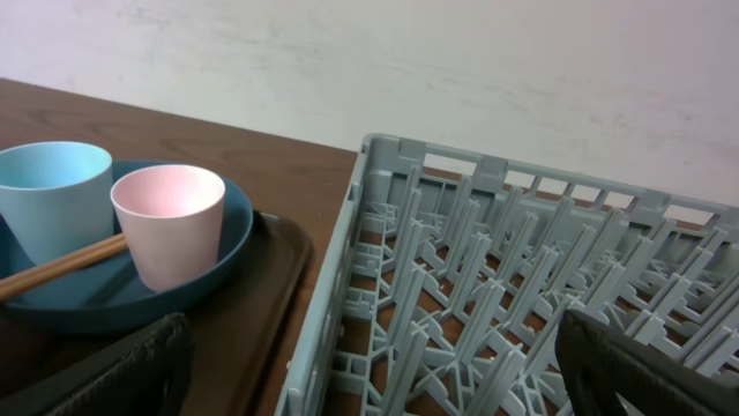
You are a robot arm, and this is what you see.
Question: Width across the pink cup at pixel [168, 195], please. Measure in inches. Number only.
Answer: 2.7

